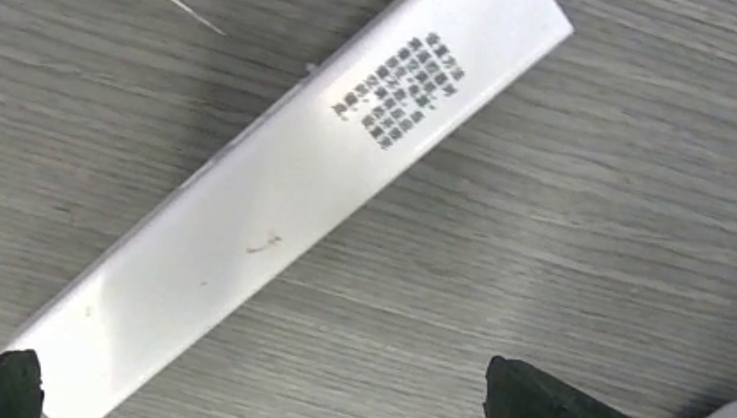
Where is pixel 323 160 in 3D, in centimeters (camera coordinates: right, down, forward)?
(-1.1, -1.1, 17.2)

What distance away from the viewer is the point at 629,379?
8.85 inches

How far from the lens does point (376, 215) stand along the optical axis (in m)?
0.203

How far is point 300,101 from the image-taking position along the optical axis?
0.169 meters

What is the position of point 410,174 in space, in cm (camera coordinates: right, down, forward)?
(1.0, -0.8, 20.2)

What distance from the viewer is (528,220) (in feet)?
0.689

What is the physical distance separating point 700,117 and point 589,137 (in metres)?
0.030

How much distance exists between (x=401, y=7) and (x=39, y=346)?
0.368 feet

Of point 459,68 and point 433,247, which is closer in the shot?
point 459,68

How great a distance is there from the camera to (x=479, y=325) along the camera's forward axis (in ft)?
0.703

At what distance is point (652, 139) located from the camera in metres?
0.211

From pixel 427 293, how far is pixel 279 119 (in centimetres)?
6.9

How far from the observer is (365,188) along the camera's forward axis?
0.577 ft

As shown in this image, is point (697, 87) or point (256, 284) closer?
point (256, 284)

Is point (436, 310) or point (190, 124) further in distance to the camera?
point (436, 310)

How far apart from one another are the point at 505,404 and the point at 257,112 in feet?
0.314

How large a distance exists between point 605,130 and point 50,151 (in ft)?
0.465

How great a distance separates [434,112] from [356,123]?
17 mm

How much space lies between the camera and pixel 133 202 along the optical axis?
7.57 inches

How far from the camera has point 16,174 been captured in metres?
0.186

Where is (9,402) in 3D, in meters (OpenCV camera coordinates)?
(-0.062, 0.033, 0.123)

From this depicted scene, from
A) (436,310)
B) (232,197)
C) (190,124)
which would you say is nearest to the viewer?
(232,197)

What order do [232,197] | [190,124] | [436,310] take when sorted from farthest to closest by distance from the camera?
[436,310]
[190,124]
[232,197]
